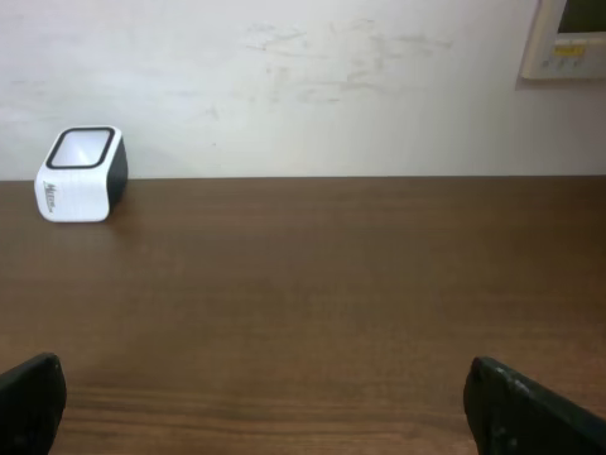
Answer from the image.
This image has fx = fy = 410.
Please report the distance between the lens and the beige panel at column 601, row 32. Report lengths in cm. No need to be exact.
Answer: 55 cm.
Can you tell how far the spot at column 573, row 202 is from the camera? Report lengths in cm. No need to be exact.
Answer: 58 cm.
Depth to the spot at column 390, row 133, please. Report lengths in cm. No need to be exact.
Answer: 61 cm.
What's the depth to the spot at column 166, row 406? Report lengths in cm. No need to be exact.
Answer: 27 cm.
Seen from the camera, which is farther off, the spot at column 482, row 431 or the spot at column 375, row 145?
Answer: The spot at column 375, row 145.
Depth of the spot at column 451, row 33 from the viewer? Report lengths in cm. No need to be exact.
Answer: 55 cm.
